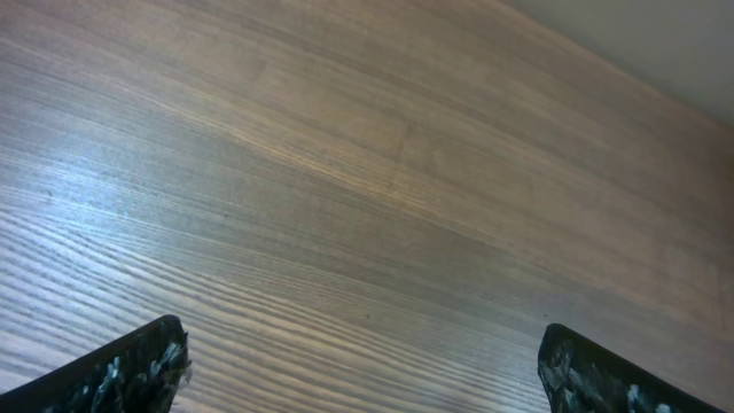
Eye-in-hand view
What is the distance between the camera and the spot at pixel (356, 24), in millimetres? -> ~440 mm
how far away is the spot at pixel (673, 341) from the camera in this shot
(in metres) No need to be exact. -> ~0.44 m
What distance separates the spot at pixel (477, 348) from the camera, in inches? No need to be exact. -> ~14 in
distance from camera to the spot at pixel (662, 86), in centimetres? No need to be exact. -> ~62 cm
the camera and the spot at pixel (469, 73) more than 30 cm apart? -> Yes
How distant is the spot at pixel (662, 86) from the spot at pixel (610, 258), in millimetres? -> ~370 mm
